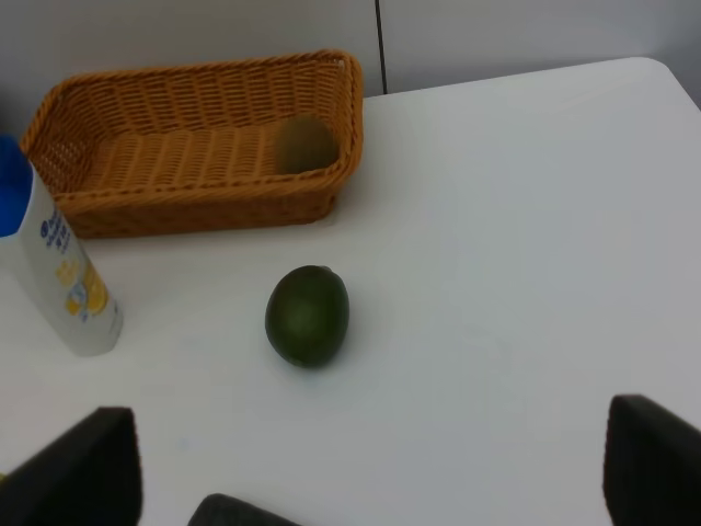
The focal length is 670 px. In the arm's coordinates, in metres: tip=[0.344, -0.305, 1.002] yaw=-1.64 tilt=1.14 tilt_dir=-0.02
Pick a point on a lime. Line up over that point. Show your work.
Lime: at (308, 313)
Going straight down, the gripper lands: below the image
Error right in the image ≈ -0.044 m
Error up in the image ≈ 0.208 m
Image right, in the arm's axes = (cos(yaw), sin(yaw)) = (cos(-1.64), sin(-1.64)) = (-0.069, -0.998)
Image up, in the arm's axes = (-sin(yaw), cos(yaw)) = (0.998, -0.069)
Move = error right × image right + error up × image up = -0.044 × (-0.069, -0.998) + 0.208 × (0.998, -0.069) = (0.211, 0.030) m
New position = tip + move = (0.344, -0.305) + (0.211, 0.030) = (0.555, -0.275) m
Distance to move = √(0.211² + 0.030²) = 0.213 m
Lined up to begin with (within 0.02 m)? 0.213 ≥ 0.02, so no
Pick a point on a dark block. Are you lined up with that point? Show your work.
Dark block: at (242, 511)
Going straight down, the gripper lands: below the image
Error right in the image ≈ -0.083 m
Error up in the image ≈ 0.097 m
Image right, in the arm's axes = (cos(yaw), sin(yaw)) = (cos(-1.64), sin(-1.64)) = (-0.069, -0.998)
Image up, in the arm's axes = (-sin(yaw), cos(yaw)) = (0.998, -0.069)
Move = error right × image right + error up × image up = -0.083 × (-0.069, -0.998) + 0.097 × (0.998, -0.069) = (0.103, 0.076) m
New position = tip + move = (0.344, -0.305) + (0.103, 0.076) = (0.447, -0.229) m
Distance to move = √(0.103² + 0.076²) = 0.128 m
Lined up (within 0.02 m)? 0.128 ≥ 0.02, so no
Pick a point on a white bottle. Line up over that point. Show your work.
White bottle: at (60, 264)
Going straight down, the gripper lands: below the image
Error right in the image ≈ -0.194 m
Error up in the image ≈ 0.228 m
Image right, in the arm's axes = (cos(yaw), sin(yaw)) = (cos(-1.64), sin(-1.64)) = (-0.069, -0.998)
Image up, in the arm's axes = (-sin(yaw), cos(yaw)) = (0.998, -0.069)
Move = error right × image right + error up × image up = -0.194 × (-0.069, -0.998) + 0.228 × (0.998, -0.069) = (0.241, 0.178) m
New position = tip + move = (0.344, -0.305) + (0.241, 0.178) = (0.585, -0.127) m
Distance to move = √(0.241² + 0.178²) = 0.300 m
Lined up to begin with (within 0.02 m)? 0.300 ≥ 0.02, so no
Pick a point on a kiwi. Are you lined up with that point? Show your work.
Kiwi: at (305, 144)
Going straight down, the gripper lands: below the image
Error right in the image ≈ -0.049 m
Error up in the image ≈ 0.371 m
Image right, in the arm's axes = (cos(yaw), sin(yaw)) = (cos(-1.64), sin(-1.64)) = (-0.069, -0.998)
Image up, in the arm's axes = (-sin(yaw), cos(yaw)) = (0.998, -0.069)
Move = error right × image right + error up × image up = -0.049 × (-0.069, -0.998) + 0.371 × (0.998, -0.069) = (0.374, 0.023) m
New position = tip + move = (0.344, -0.305) + (0.374, 0.023) = (0.718, -0.282) m
Distance to move = √(0.374² + 0.023²) = 0.375 m
Lined up (within 0.02 m)? 0.375 ≥ 0.02, so no
